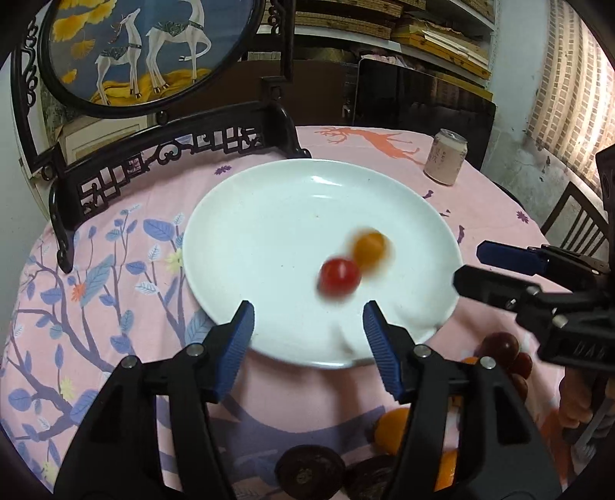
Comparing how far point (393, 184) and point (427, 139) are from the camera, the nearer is point (393, 184).
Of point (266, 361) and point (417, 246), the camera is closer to point (266, 361).
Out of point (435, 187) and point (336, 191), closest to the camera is point (336, 191).
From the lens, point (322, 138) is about 43.6 cm away.
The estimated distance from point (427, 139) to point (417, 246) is 46.4 cm.
